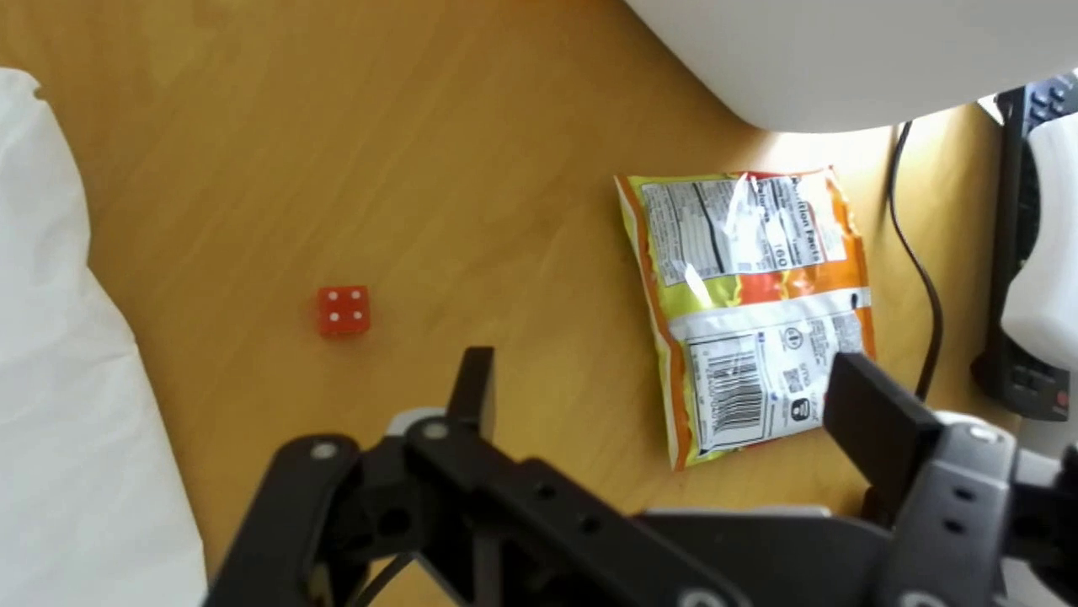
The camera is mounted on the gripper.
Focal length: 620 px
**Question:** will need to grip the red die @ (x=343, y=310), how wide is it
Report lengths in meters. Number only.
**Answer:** 0.017

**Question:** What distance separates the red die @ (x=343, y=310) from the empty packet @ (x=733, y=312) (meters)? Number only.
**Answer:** 0.153

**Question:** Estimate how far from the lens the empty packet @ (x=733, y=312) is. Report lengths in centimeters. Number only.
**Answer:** 25.5

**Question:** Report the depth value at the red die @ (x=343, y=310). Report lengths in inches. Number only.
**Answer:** 8.0

